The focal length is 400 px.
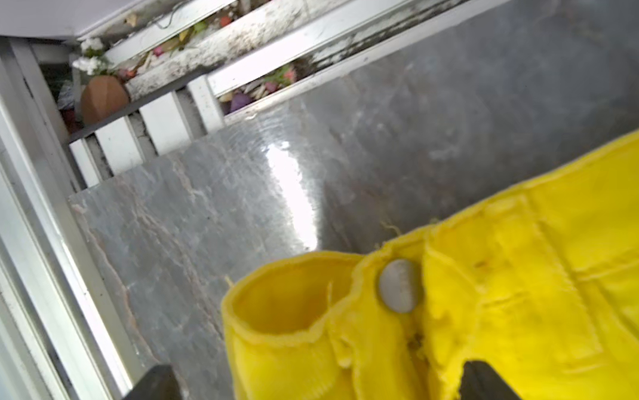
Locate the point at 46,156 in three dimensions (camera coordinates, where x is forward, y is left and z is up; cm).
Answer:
(19.6, 13.7, 2.1)

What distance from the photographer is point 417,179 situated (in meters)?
0.145

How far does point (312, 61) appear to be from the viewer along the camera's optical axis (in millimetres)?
167

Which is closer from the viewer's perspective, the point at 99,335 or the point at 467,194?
the point at 467,194

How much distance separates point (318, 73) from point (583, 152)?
0.312 ft

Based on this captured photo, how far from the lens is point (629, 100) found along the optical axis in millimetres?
122

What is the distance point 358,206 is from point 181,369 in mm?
120

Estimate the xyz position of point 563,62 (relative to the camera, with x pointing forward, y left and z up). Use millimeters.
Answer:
(124, -75, 40)

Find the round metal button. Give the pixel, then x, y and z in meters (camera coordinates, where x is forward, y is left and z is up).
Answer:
[399, 284], at (0.136, -0.026, -0.026)

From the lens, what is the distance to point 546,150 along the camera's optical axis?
0.434 feet

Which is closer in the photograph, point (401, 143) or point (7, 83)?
point (401, 143)

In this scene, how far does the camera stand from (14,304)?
0.718ft

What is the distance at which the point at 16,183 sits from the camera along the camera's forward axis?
0.197 meters

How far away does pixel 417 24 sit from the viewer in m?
0.143

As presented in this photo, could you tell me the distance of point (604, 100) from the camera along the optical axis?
0.124 metres

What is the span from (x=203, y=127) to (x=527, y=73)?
133 millimetres

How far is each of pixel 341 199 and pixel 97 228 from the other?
0.121 meters

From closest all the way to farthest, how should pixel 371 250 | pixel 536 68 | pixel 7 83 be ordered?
pixel 536 68 → pixel 371 250 → pixel 7 83
